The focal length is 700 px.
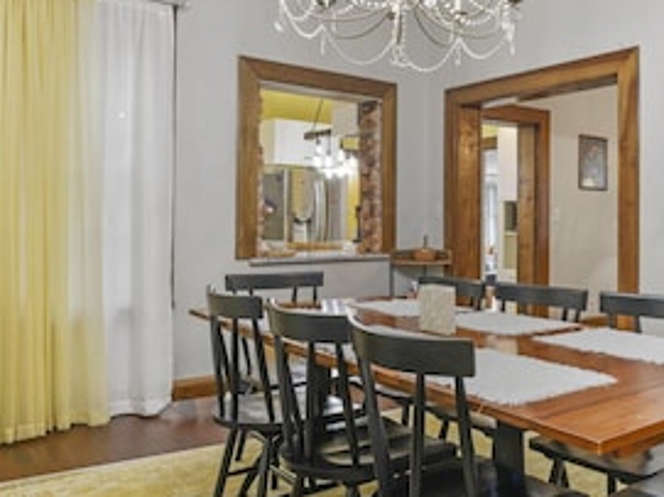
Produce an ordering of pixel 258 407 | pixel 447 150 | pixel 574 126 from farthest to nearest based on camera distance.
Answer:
pixel 574 126 > pixel 447 150 > pixel 258 407

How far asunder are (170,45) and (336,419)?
9.29 feet

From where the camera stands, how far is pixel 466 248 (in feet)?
17.9

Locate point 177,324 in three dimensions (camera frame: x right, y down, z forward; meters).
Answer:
(-0.90, 0.46, 4.67)

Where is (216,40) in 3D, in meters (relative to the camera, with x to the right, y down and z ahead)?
(-0.69, -1.35, 4.75)

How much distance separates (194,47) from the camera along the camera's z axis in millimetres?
4678

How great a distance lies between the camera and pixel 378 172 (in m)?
5.56

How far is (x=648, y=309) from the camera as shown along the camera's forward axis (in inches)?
98.6

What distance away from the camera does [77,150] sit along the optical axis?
420cm

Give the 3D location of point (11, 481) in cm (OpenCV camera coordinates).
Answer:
(-133, 100, 344)

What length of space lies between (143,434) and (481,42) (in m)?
3.39

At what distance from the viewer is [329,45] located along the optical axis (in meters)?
5.13

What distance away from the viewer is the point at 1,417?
3.98 m

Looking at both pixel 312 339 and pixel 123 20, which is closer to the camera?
pixel 312 339

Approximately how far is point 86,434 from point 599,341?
2889mm

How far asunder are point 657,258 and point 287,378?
2.60 m

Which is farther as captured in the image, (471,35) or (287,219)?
(287,219)

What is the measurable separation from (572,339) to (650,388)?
69cm

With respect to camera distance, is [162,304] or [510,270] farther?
[510,270]

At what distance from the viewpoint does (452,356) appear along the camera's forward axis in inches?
58.5

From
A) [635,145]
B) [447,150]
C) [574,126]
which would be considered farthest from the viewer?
[574,126]

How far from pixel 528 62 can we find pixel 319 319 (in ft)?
11.1

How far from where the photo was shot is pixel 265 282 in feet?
12.5
